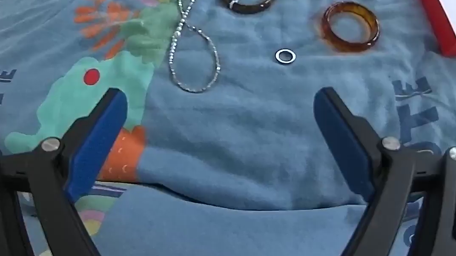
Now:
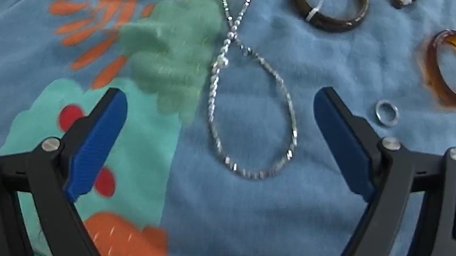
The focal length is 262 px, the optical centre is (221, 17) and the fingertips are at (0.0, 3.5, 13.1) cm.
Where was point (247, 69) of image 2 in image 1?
[192, 37]
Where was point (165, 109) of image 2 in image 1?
[145, 61]
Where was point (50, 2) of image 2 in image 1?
[74, 16]
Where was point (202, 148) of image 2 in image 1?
[165, 78]
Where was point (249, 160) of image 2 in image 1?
[192, 83]
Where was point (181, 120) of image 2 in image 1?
[154, 65]
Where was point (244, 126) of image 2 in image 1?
[189, 66]
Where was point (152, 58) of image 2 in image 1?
[139, 37]
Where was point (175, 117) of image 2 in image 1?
[151, 64]
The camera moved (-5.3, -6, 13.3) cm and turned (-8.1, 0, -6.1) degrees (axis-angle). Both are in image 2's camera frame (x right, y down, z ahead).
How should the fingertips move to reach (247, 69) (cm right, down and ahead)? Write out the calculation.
Same point in image 1: (192, 37)
Lens distortion: small
With the camera's turn undone = (192, 37) rotated by (8.1, 0, 6.1) degrees = (192, -3)
Shift in y = -3 - 69 = -72 px
Pixels from centre = -3 - 17 = -20 px
Depth = (focal length * move down - pixels from centre * move ahead) / shift = (262 * (-6) - (-20) * 13.3) / (-72) = (-1572 - (-266)) / (-72) = -1306 / (-72) = 18.1 cm
Right of the camera = (x - centre x) * depth / focal length = (247 - 221) * 18.1 / 262 = 1.8 cm
Down from the camera = (y - centre y) * depth / focal length = (69 - 17) * 18.1 / 262 = 3.6 cm
Offset = (right, down, depth) - fingertips = (1.8, 3.6, 18.1) - (0.0, 3.5, 13.1) = (1.8, 0.1, 5.0) cm
Would the fingertips close on that exact spot? no
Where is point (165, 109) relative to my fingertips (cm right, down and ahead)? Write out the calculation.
Same point in image 1: (145, 61)
Lens distortion: small
With the camera's turn undone = (145, 61) rotated by (8.1, 0, 6.1) degrees = (144, 15)
Shift in y = 15 - 109 = -94 px
Pixels from centre = 15 - 17 = -2 px
Depth = (focal length * move down - pixels from centre * move ahead) / shift = (262 * (-6) - (-2) * 13.3) / (-94) = (-1572 - (-26.6)) / (-94) = -1545.4 / (-94) = 16.4 cm
Right of the camera ~ -3.7 cm
Down from the camera ~ 6.2 cm
Offset = (right, down, depth) - fingertips = (-3.7, 6.2, 16.4) - (0.0, 3.5, 13.1) = (-3.7, 2.7, 3.3) cm
Would the fingertips close on that exact spot? no
